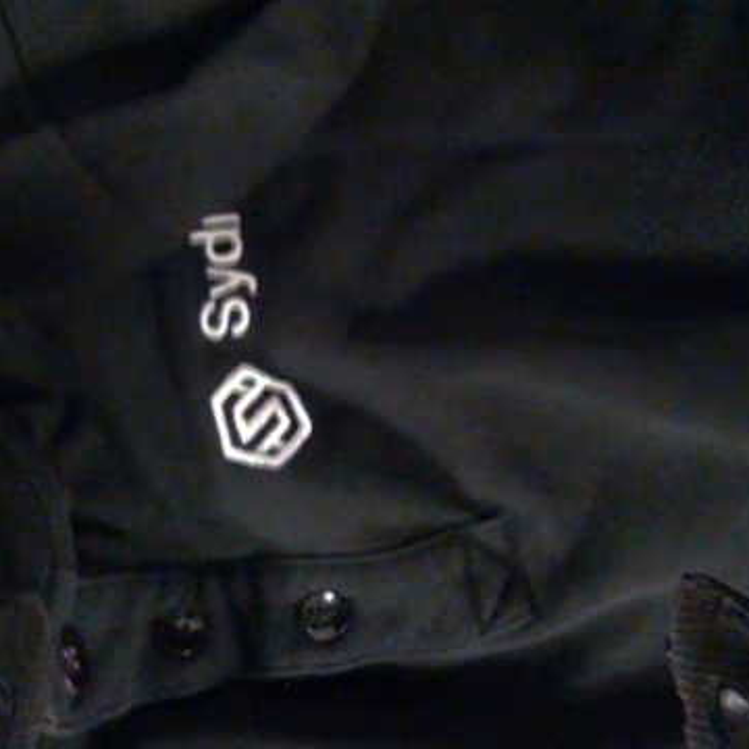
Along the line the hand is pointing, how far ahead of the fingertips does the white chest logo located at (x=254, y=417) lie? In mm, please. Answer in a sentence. For the fingertips to be even with the white chest logo located at (x=254, y=417), the arm must advance 69 mm.
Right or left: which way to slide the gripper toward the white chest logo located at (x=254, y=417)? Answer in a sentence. The white chest logo located at (x=254, y=417) lies to the gripper's left.
